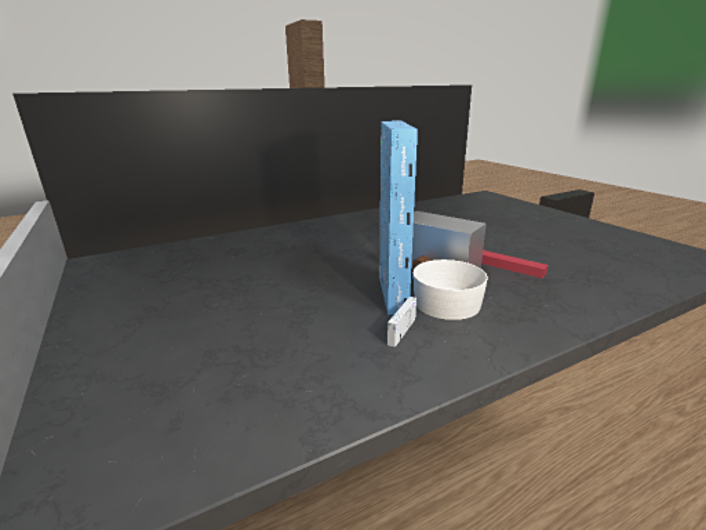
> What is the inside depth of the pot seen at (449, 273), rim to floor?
Approximately 4 centimeters
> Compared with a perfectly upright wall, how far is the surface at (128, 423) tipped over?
Approximately 90 deg
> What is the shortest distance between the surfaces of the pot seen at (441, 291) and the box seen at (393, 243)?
Approximately 1 centimeter
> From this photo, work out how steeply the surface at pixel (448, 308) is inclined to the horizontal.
Approximately 84 deg
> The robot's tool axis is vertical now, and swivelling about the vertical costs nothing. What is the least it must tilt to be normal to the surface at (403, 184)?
Approximately 90 deg
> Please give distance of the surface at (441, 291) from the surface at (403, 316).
Approximately 7 centimeters
